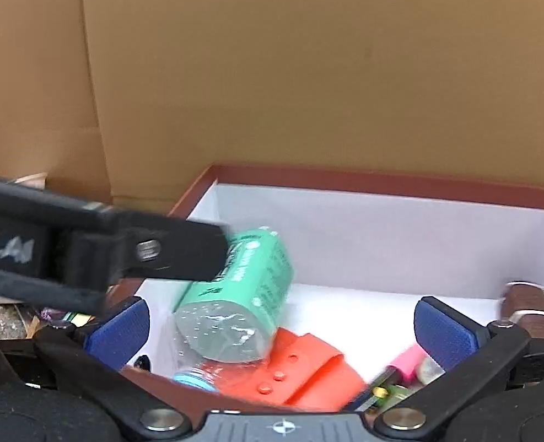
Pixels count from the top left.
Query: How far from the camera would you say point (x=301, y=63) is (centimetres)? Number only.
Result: 30.6
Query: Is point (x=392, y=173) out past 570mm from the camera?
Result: Nope.
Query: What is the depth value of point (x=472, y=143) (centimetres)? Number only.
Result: 31.3
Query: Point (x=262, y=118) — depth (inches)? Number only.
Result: 13.2
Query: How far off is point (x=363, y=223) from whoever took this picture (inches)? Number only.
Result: 13.7
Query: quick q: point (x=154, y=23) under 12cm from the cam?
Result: Nope.
